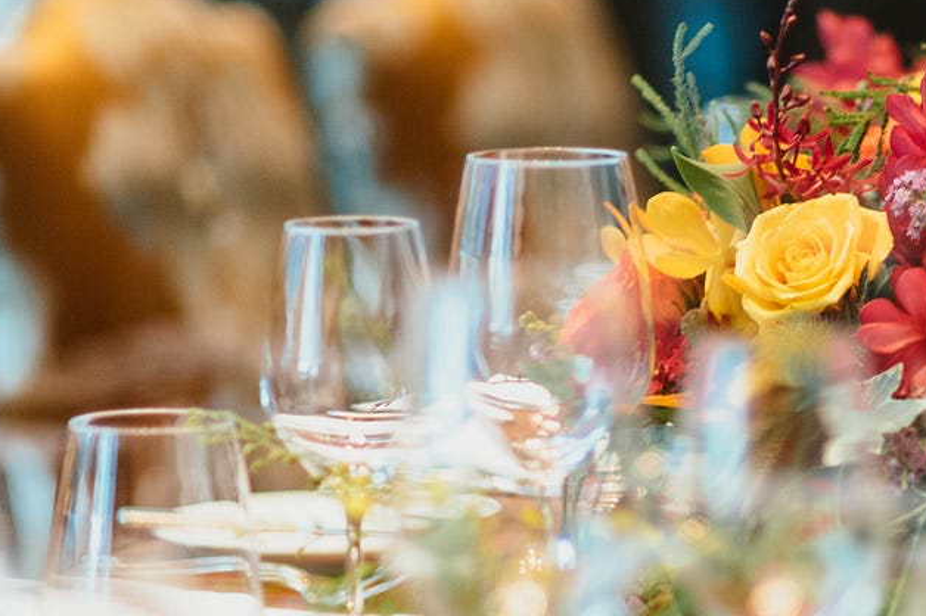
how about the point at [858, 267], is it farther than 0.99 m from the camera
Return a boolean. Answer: True
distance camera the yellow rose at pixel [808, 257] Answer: Roughly 1.34 m
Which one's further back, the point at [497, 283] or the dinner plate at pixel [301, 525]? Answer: The dinner plate at pixel [301, 525]
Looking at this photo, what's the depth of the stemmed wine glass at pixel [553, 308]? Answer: Roughly 1.29 m
